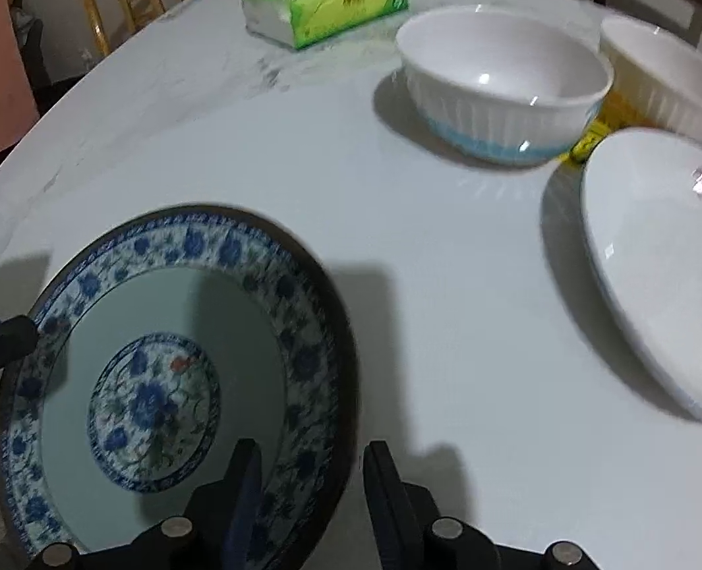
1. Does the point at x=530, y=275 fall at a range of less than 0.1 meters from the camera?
no
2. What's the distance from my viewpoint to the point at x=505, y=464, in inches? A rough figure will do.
I'd estimate 5 inches.
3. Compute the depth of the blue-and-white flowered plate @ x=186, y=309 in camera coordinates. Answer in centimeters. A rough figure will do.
Maybe 18 centimeters.
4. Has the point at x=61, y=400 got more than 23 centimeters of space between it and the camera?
no
